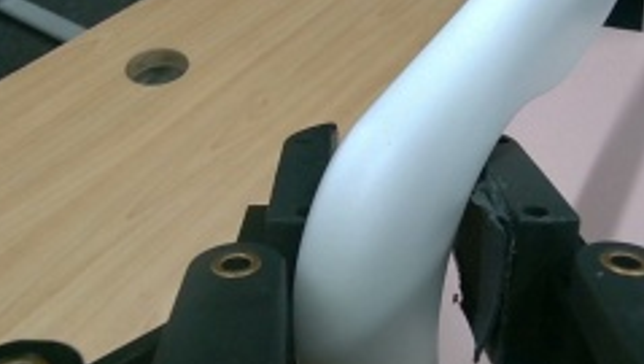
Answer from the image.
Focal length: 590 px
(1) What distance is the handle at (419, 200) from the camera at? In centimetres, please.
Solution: 9 centimetres.
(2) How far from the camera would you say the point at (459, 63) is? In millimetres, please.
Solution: 92 millimetres.
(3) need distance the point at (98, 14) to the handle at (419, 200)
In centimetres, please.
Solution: 182 centimetres.
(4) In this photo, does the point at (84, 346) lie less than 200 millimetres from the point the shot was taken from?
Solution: No.
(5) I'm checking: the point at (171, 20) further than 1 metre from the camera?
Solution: No.
